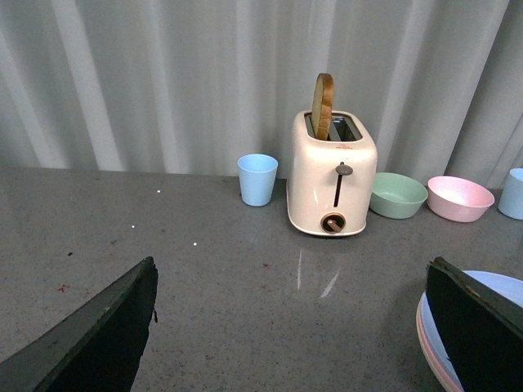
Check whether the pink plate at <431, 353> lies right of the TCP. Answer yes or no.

Yes.

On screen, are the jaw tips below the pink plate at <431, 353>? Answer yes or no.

No.

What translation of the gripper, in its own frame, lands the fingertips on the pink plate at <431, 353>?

Right by 0.177 m / down by 0.251 m / forward by 0.144 m.

